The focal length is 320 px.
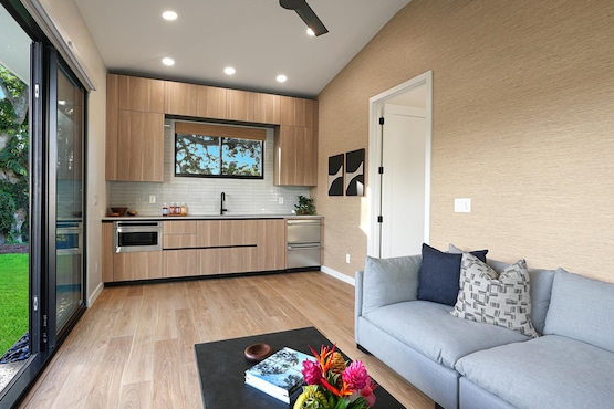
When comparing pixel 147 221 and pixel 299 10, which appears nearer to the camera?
pixel 299 10

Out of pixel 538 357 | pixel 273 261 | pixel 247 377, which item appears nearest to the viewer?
pixel 247 377

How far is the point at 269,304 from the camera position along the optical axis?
3.52 meters

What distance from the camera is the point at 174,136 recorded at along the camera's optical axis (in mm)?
4776

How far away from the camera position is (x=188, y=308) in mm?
3302

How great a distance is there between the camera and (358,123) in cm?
437

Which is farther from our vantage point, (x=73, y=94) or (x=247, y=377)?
(x=73, y=94)

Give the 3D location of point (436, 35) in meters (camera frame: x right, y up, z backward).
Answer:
(1.27, 1.66, -3.19)

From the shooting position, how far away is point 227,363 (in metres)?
1.48

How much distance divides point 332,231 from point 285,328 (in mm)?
2272

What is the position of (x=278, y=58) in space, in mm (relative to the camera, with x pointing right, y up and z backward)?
(-402, 1990, -4282)

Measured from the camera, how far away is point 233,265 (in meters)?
4.65

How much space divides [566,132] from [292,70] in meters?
3.42

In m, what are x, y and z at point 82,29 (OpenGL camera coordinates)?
(-2.20, 1.71, -2.98)

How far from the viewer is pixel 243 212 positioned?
17.2 feet

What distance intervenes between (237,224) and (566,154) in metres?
3.73

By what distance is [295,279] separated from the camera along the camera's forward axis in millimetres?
4683

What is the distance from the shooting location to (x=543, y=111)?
7.68ft

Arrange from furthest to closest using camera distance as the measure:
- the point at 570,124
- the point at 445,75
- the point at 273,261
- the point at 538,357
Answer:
1. the point at 273,261
2. the point at 445,75
3. the point at 570,124
4. the point at 538,357

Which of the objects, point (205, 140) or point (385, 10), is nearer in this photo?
point (385, 10)

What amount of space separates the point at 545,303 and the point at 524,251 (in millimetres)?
520

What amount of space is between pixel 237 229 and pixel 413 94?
303 centimetres

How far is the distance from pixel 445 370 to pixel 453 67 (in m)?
2.57
